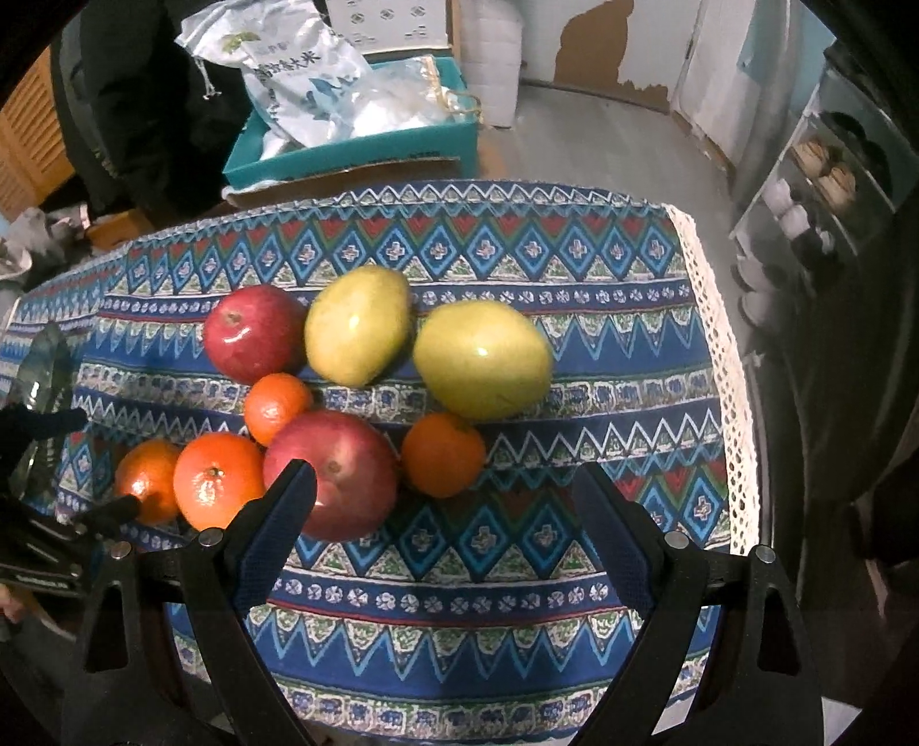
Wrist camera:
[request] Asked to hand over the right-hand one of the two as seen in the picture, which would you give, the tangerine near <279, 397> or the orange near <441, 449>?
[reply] The orange
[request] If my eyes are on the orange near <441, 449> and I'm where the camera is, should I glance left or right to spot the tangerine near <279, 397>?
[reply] Left
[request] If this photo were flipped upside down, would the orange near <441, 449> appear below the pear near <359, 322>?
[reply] No
